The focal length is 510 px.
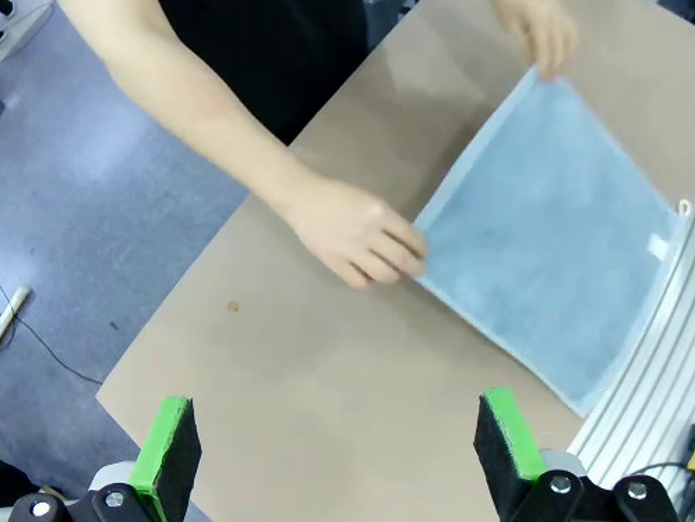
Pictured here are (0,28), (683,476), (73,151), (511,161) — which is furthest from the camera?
(0,28)

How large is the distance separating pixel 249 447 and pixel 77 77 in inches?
96.79

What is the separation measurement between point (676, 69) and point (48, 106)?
2742 millimetres

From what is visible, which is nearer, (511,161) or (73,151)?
(511,161)

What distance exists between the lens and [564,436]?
0.589 meters

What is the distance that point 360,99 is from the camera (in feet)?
2.676

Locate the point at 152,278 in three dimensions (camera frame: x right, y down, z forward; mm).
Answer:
(-730, 65, 1804)

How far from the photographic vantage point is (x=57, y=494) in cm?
151.5

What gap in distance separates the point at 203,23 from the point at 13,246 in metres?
1.987

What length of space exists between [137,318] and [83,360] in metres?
0.297

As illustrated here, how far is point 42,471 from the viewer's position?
5.320ft

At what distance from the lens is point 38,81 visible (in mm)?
2412

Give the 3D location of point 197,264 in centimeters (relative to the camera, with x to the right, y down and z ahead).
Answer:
(-23.3, 0.5, 76.3)

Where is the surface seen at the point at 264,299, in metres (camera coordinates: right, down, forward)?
(-0.120, 0.056, 0.725)

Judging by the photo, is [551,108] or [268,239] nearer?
[551,108]

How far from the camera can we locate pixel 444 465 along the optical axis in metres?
0.606

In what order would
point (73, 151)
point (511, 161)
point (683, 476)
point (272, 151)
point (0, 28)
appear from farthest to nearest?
point (0, 28) > point (73, 151) > point (683, 476) > point (511, 161) > point (272, 151)

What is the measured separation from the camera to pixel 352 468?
62.5cm

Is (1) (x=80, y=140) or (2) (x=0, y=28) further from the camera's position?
(2) (x=0, y=28)

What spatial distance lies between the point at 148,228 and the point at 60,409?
0.807m

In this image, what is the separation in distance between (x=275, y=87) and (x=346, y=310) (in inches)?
15.04

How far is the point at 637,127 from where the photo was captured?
711mm

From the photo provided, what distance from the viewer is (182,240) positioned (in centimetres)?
183.2
